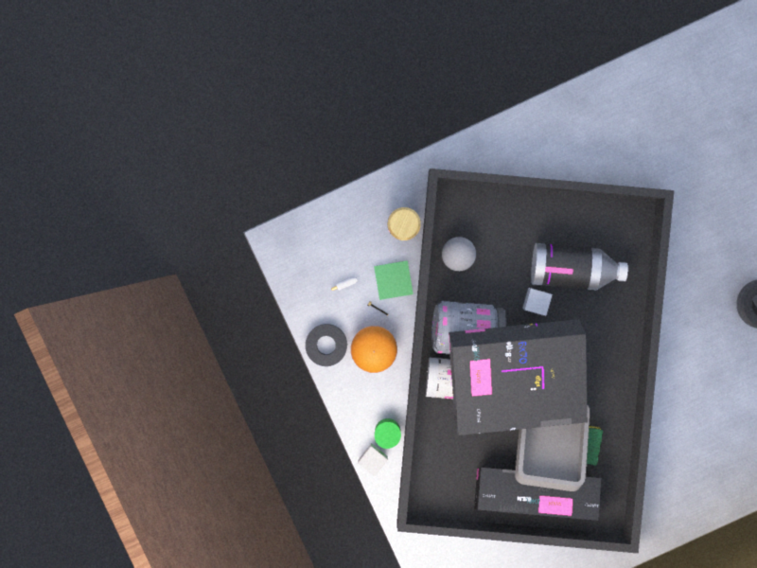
Q: Measure the straight-line distance from the can at pixel (403,223) to the tile at pixel (393,280). Give it in cm. Number only.
A: 16
Q: Please tell me the depth of the can at pixel (403,223) as seen from the camera. Give it in cm. Number only.
A: 218
Q: I'd like the distance from the camera to the tile at pixel (393,280). Give it in cm. Number only.
A: 231
Q: From where this photo was taken, how far away is the tray at pixel (553,456) in cm? Number only.
A: 227
